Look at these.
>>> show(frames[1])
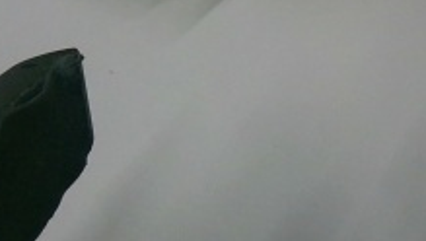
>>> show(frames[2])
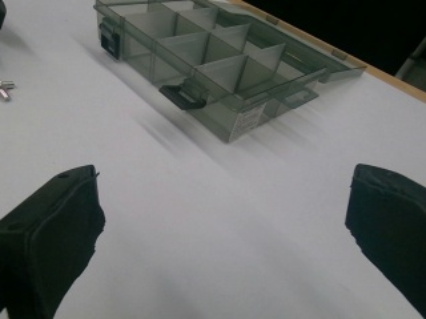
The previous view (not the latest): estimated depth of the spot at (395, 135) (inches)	6
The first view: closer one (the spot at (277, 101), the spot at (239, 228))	spot at (239, 228)
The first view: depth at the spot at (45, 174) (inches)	3
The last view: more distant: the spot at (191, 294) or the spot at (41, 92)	spot at (41, 92)
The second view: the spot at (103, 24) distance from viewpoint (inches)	10
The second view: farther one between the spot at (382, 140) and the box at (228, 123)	spot at (382, 140)
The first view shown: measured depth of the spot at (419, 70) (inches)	6
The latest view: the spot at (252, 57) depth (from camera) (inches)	10
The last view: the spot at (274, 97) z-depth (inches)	9
